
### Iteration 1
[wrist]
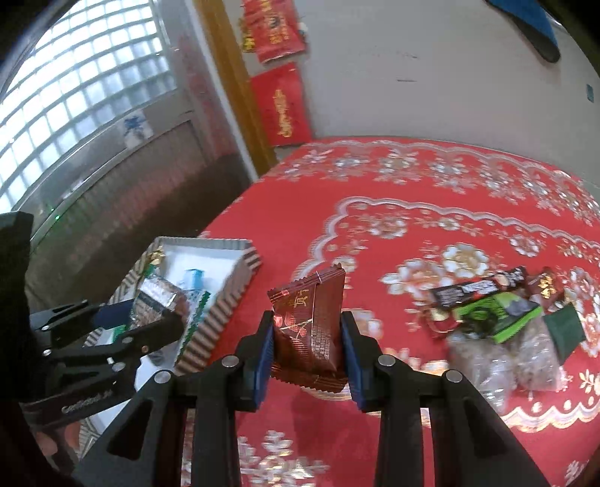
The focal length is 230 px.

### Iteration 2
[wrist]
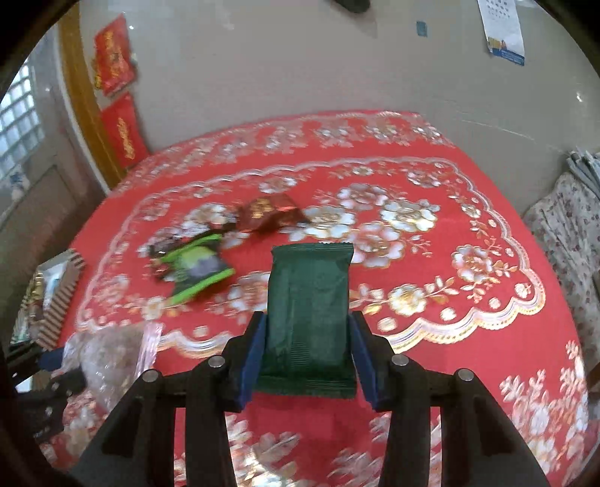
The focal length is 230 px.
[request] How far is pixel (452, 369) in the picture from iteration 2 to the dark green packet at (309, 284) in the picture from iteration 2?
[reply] Estimated: 12.0 cm.
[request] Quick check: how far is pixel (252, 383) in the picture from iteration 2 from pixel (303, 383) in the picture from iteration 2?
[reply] 3.4 cm or so.
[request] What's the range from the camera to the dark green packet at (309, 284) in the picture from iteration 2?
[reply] Looks like 12.7 cm.
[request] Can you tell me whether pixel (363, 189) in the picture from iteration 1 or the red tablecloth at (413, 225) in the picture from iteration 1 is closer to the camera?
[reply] The red tablecloth at (413, 225) in the picture from iteration 1, it seems.
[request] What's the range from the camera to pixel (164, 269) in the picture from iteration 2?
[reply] 21.1 cm.
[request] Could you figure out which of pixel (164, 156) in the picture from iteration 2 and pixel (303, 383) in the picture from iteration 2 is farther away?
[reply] pixel (164, 156) in the picture from iteration 2
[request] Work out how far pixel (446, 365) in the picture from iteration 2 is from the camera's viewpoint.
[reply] It's 12.8 cm away.
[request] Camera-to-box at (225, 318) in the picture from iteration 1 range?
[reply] The camera is 23.3 cm from the box at (225, 318) in the picture from iteration 1.
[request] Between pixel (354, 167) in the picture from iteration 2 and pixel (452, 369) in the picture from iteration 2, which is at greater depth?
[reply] That would be pixel (354, 167) in the picture from iteration 2.
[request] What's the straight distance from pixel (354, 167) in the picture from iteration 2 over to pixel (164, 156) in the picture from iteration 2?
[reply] 53.0 cm
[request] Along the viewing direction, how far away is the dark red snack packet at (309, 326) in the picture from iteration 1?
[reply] Estimated at 10.2 cm.
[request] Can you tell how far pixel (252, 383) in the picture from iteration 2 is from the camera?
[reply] It's roughly 7.8 cm from the lens.
